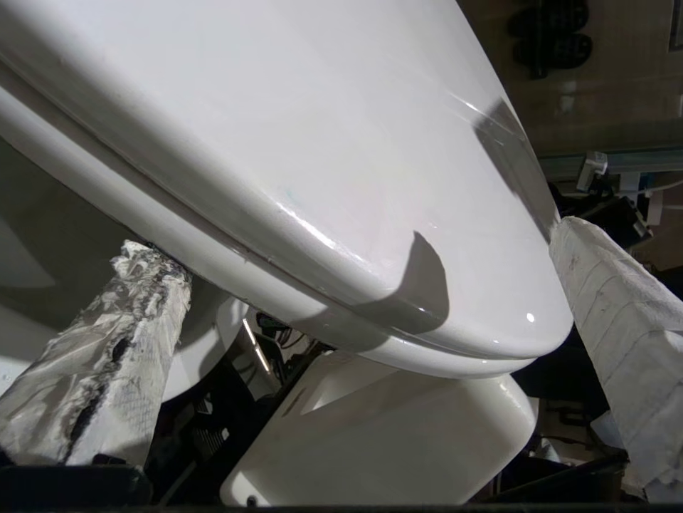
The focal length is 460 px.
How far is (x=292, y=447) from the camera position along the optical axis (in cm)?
34.7

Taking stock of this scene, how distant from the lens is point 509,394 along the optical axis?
281mm

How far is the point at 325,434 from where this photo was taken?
332mm

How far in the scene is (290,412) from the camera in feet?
1.35

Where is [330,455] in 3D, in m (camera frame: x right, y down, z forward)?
(-0.008, 0.144, 0.330)

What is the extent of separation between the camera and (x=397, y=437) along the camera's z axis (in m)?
0.31

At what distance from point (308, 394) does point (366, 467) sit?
4.61 inches

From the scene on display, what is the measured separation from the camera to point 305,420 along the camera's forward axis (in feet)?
1.18

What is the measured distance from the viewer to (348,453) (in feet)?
1.06

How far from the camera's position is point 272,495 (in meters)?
0.36

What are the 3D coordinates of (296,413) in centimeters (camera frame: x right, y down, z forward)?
(-3.9, 13.6, 39.7)

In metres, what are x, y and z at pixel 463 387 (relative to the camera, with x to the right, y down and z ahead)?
(0.075, 0.080, 0.283)

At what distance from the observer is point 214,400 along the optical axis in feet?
2.15
